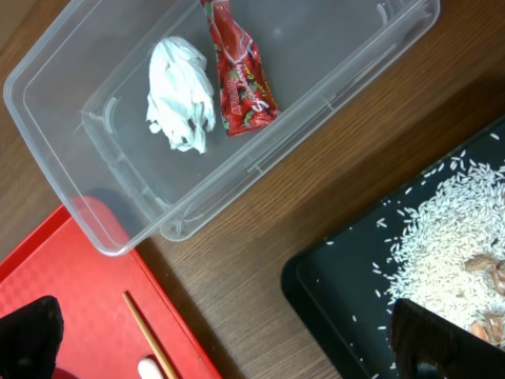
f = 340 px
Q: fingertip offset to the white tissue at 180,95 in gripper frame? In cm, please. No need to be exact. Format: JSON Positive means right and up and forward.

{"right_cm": -4, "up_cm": 2, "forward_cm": 25}

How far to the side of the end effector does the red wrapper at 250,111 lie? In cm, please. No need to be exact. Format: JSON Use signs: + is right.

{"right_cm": 2}

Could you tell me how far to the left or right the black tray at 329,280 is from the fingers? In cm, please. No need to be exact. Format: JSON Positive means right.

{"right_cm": 9}

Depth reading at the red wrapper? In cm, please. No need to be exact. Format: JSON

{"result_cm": 30}

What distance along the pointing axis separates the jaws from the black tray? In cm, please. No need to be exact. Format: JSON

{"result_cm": 17}

